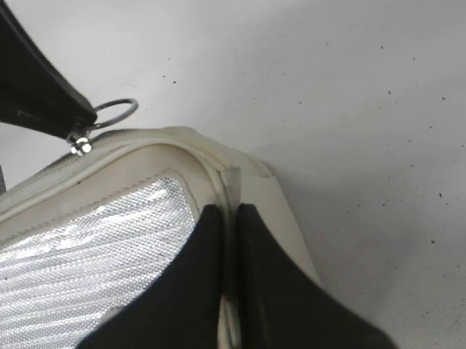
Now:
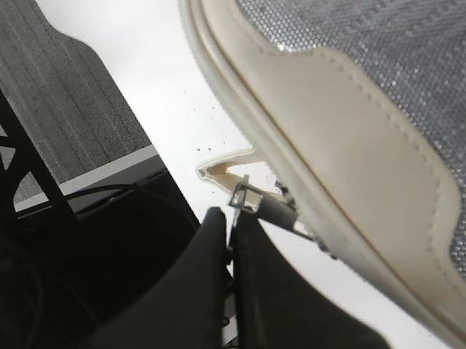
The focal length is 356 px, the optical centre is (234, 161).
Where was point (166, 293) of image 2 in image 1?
on the gripper
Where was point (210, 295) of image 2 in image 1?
on the gripper
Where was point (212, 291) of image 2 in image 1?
on the gripper
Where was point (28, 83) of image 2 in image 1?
out of view
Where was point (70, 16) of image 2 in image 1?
out of view
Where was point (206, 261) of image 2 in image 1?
on the gripper
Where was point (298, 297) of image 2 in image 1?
on the gripper
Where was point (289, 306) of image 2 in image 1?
on the gripper
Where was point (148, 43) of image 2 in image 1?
out of view
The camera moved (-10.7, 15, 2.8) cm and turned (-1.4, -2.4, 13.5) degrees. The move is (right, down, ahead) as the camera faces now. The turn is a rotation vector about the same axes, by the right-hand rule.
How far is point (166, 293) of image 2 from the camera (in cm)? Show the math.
Match in image 1: it moves with the camera, so can't triangulate
Depth by eye ≈ 7.2 cm
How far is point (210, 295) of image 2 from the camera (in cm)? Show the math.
Match in image 1: it moves with the camera, so can't triangulate
Depth by eye ≈ 7.1 cm
